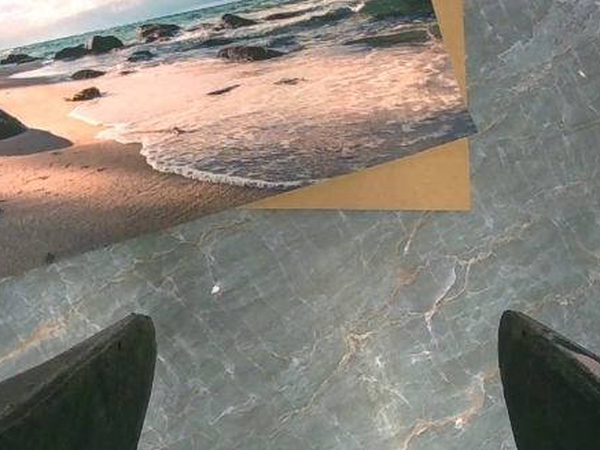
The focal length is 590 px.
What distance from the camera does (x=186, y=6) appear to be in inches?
12.83

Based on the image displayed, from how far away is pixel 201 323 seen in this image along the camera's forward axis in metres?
0.315

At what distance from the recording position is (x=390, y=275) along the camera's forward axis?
1.110 feet

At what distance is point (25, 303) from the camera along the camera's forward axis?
299mm

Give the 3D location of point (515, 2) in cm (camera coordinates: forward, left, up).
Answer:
(37.2, -13.6, 14.0)

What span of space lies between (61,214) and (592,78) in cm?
33.0

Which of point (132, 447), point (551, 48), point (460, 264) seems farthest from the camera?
point (551, 48)

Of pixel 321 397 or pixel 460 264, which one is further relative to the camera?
pixel 460 264

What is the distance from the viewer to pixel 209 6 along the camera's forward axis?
0.328 meters

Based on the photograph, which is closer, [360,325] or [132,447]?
[132,447]

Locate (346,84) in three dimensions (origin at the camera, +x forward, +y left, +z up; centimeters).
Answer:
(33.8, -2.7, 7.9)

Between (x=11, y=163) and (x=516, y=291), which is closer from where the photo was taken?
(x=11, y=163)

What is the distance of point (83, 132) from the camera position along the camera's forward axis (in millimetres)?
308

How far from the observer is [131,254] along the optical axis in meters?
0.311

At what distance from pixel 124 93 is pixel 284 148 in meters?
0.087

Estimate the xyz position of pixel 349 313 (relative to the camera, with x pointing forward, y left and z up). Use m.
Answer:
(0.331, -0.028, -0.050)

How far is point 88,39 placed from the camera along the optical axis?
1.031ft

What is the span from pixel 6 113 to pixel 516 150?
0.935 ft

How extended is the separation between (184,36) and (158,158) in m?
0.068

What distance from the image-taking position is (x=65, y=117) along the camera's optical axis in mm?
308

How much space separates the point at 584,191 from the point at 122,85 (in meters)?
0.282

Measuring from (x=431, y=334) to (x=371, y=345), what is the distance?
0.037 metres

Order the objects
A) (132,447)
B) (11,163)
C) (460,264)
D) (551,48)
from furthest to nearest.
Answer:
(551,48) → (460,264) → (11,163) → (132,447)
